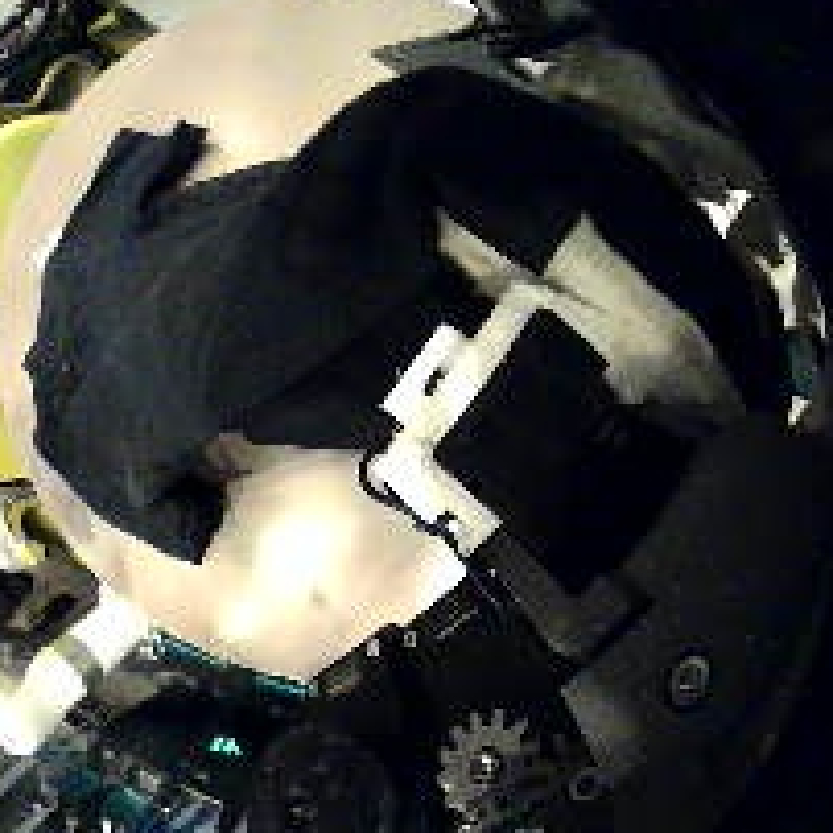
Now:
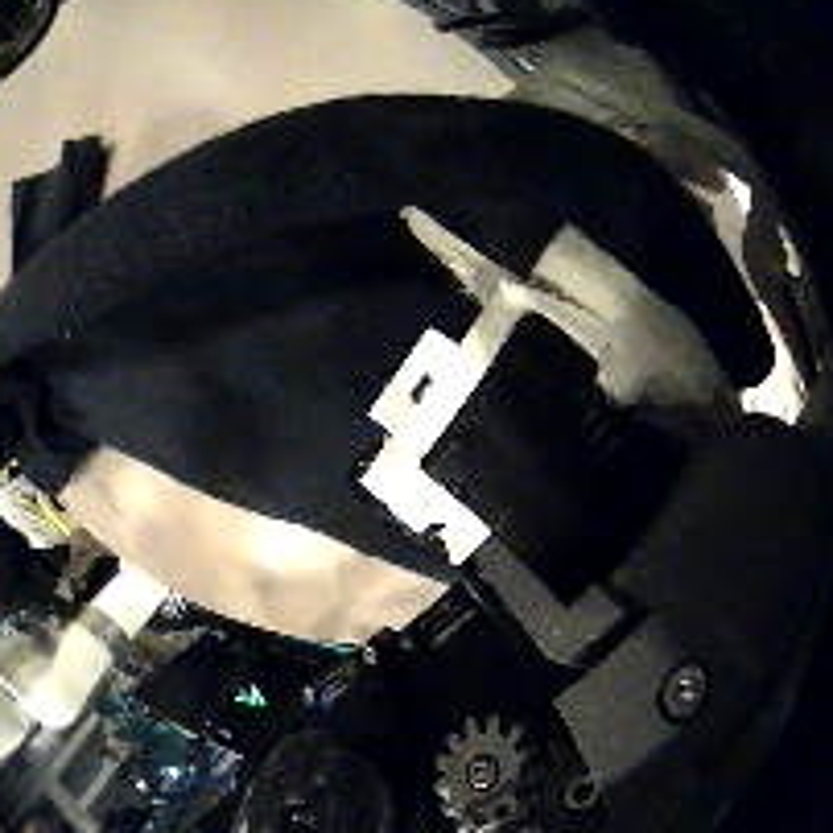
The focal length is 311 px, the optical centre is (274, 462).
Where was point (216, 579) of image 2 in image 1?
[213, 615]
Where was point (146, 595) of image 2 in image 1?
[126, 625]
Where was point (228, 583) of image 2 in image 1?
[225, 619]
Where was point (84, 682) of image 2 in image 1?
[54, 712]
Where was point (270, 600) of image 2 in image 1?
[266, 637]
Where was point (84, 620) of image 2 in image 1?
[57, 646]
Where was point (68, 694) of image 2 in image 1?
[36, 723]
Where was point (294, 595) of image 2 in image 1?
[293, 633]
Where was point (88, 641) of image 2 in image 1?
[61, 668]
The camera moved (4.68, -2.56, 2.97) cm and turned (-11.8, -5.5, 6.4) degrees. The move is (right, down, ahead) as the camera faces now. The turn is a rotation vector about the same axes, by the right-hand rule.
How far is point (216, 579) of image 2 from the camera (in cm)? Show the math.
Same point in image 1: (213, 615)
Lens distortion: too large to triangulate
Depth ≈ 35.0 cm
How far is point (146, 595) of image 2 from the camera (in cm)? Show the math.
Same point in image 1: (126, 625)
Lens distortion: too large to triangulate
Depth ≈ 49.0 cm
